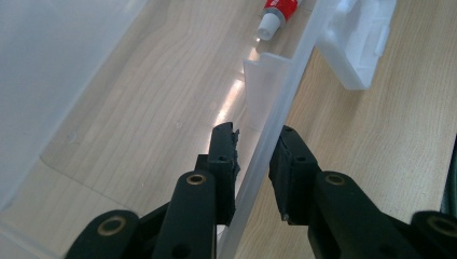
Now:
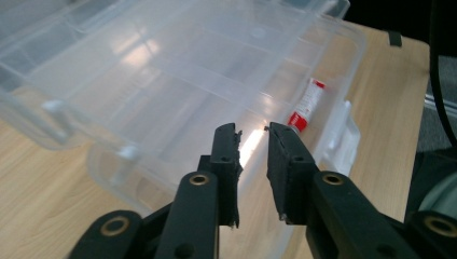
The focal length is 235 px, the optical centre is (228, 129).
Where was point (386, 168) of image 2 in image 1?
[429, 63]
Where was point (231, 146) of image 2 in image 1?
on the gripper
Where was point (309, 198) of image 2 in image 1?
on the gripper
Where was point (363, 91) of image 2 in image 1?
out of view
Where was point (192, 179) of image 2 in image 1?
on the gripper
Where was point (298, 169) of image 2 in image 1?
on the gripper
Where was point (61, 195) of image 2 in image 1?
out of view
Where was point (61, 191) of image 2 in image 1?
out of view
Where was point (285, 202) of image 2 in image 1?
on the gripper
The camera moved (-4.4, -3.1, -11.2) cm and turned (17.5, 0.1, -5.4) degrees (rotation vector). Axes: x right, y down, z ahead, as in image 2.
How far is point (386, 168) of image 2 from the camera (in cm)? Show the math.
Match in image 1: (429, 63)
Lens distortion: small
With the camera's turn undone = (429, 63) rotated by (-17.5, -0.1, 5.4) degrees = (425, 155)
Parallax in x = 425 − 386 = 39 px
Pixels from centre = 425 − 228 = 197 px
Depth = (focal length × move right − pixels from centre × move ahead) / parallax = (235 × (-4.4) − 197 × (-11.2)) / 39 = (-1034 − (-2206.4)) / 39 = 1172.4 / 39 = 30.1 cm
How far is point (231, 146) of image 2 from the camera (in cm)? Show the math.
Match in image 1: it moves with the camera, so can't triangulate
Depth by eye ≈ 8.8 cm
